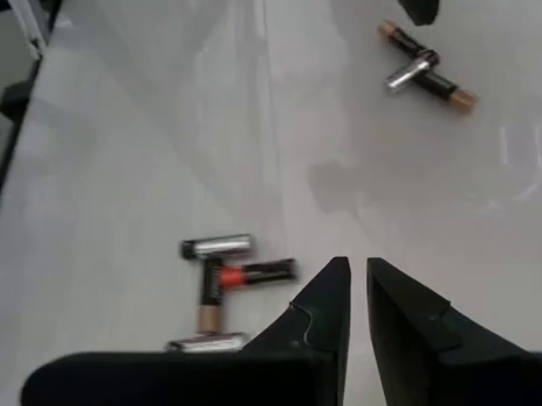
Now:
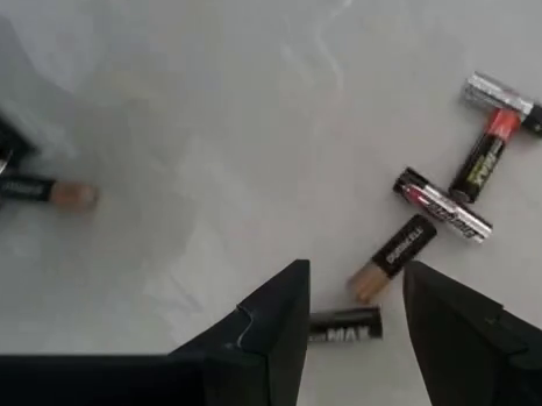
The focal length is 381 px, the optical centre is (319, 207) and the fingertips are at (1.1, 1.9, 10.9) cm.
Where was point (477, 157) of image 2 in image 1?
out of view
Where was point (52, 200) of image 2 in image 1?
[451, 97]
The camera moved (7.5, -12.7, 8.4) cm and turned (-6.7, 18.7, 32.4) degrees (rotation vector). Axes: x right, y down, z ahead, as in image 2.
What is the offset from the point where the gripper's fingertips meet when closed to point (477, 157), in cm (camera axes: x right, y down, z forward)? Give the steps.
Match in image 1: out of view, so can't triangulate
Depth ~ 18.2 cm
Right of the camera = (x - centre x) * depth / focal length = (477 - 319) * 18.2 / 381 = 7.5 cm
Down from the camera = (y - centre y) * depth / focal length = (157 - 207) * 18.2 / 381 = -2.4 cm
From the fingertips = (right, down, depth) - fingertips = (7.5, -2.4, 18.2) - (1.1, 1.9, 10.9) = (6.4, -4.3, 7.3) cm
If I closed now, would that point be between the fingertips? no
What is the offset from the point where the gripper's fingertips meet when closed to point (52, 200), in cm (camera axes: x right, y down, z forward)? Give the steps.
Match in image 1: (451, 97)
Lens distortion: small
Corrected for the turn = (451, 97) rotated by (6.7, -18.7, -32.4) degrees = (239, 32)
Parallax in x = 239 - 52 = 187 px
Pixels from centre = 239 - 319 = -80 px
Depth = (focal length * move right - pixels from centre * move ahead) / parallax = (381 * 7.5 - (-80) * 8.4) / 187 = (2857.5 - (-672)) / 187 = 3529.5 / 187 = 18.9 cm
Right of the camera ~ -13.4 cm
Down from the camera ~ -0.3 cm
From the fingertips = (right, down, depth) - fingertips = (-13.4, -0.3, 18.9) - (1.1, 1.9, 10.9) = (-14.5, -2.2, 8.0) cm
If I closed now, would that point be between the fingertips? no
